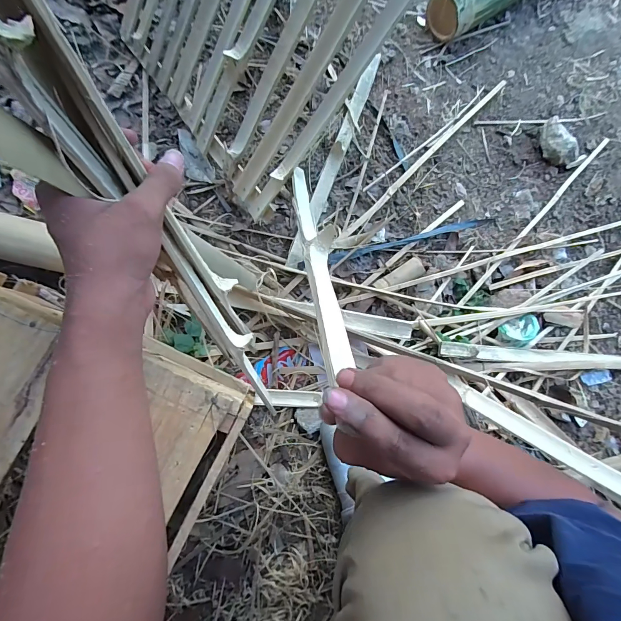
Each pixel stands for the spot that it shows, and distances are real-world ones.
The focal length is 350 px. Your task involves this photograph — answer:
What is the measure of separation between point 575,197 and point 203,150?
0.768 m

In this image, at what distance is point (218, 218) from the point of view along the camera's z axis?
651 mm

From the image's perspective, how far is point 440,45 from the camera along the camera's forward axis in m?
0.759

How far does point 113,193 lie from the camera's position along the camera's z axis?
243 millimetres

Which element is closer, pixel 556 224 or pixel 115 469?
pixel 115 469

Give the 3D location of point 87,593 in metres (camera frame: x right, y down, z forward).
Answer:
(-0.123, 0.156, 0.193)

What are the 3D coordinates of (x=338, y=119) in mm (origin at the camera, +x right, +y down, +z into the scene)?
(57, -383, 699)

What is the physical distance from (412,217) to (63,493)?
678 millimetres

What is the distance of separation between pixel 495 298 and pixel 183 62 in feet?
2.384

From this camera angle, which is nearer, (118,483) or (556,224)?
(118,483)

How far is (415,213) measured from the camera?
0.704 m

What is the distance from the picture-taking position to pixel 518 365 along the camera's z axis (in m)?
0.644

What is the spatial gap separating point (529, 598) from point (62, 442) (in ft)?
0.851

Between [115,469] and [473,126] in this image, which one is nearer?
[115,469]

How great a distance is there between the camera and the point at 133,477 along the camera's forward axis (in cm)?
23.1

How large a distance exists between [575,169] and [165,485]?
929 mm

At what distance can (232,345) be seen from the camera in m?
0.365

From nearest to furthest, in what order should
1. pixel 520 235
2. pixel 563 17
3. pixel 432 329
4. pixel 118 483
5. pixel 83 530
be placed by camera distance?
pixel 83 530 < pixel 118 483 < pixel 432 329 < pixel 520 235 < pixel 563 17

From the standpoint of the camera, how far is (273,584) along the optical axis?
1.841 ft

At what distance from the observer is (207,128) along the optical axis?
0.606 m

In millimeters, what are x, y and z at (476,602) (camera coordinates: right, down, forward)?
(75, 132, 157)

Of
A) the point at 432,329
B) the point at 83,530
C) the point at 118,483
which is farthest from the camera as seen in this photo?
the point at 432,329

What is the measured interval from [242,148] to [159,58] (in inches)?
10.04
